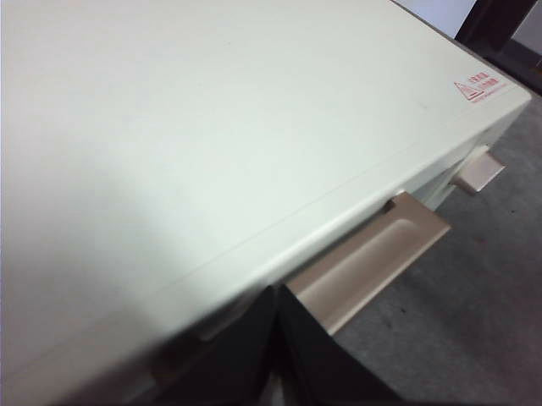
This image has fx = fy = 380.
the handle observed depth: 15.3 centimeters
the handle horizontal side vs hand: right
